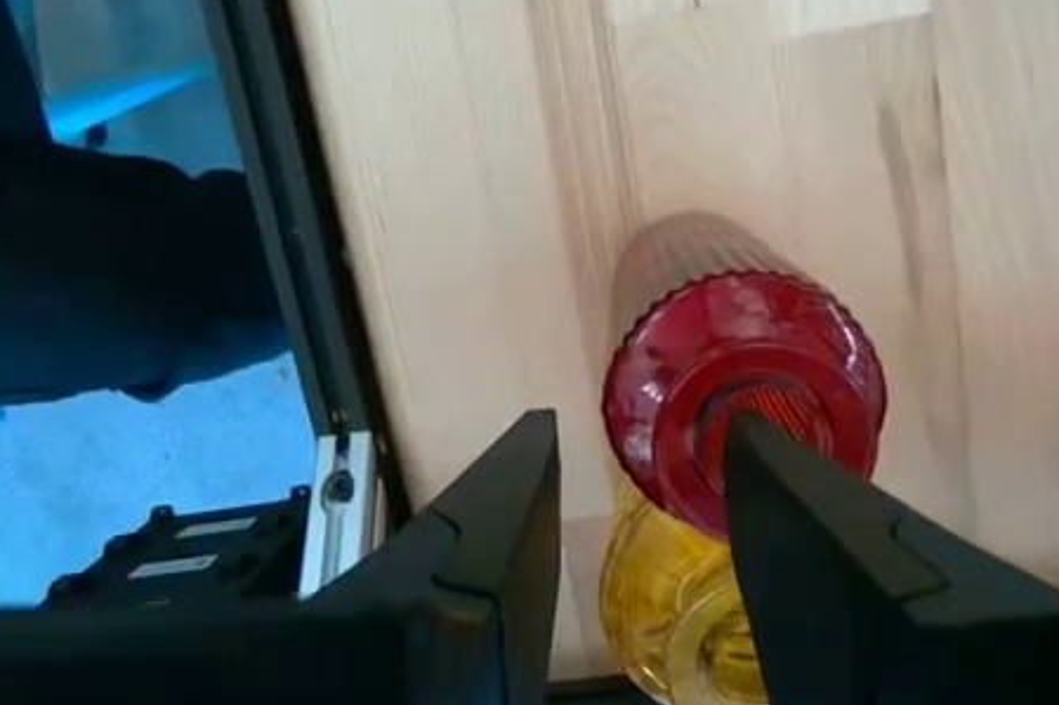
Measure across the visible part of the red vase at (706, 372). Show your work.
Actual size ≈ 4.4 cm
Opposite edges: (605, 417), (847, 312)
Apparent size = √((847 - 605)² + (417 - 312)²) = 264 px
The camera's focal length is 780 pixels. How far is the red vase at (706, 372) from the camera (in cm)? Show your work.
Distance from the camera = focal length × actual size / apparent size = 780 × 4.4 / 264 = 13.0 cm
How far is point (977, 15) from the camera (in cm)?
22.2
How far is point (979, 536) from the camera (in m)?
0.259
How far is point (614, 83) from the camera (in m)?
0.234
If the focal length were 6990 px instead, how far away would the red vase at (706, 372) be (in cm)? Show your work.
Distance from the camera = focal length × actual size / apparent size = 6990 × 4.4 / 264 = 116.5 cm
